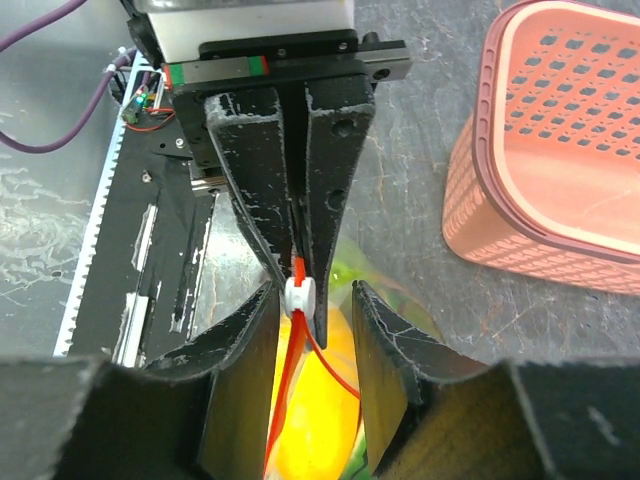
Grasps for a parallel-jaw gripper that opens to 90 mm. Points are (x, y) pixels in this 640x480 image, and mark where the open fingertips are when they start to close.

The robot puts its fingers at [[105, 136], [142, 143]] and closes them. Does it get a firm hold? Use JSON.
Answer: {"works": false, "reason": "misses"}

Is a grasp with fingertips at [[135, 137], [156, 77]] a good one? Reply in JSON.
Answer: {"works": false, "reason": "slips"}

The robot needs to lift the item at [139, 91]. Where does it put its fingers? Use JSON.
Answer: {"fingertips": [[122, 102], [148, 106]]}

